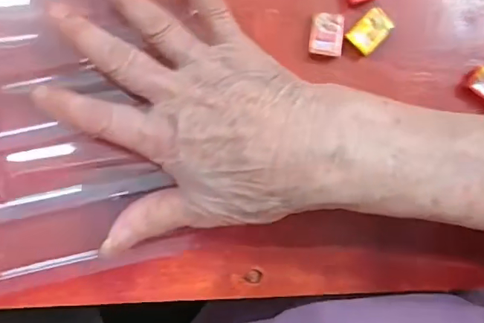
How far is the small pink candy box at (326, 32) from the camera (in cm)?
27.8
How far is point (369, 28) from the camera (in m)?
0.278
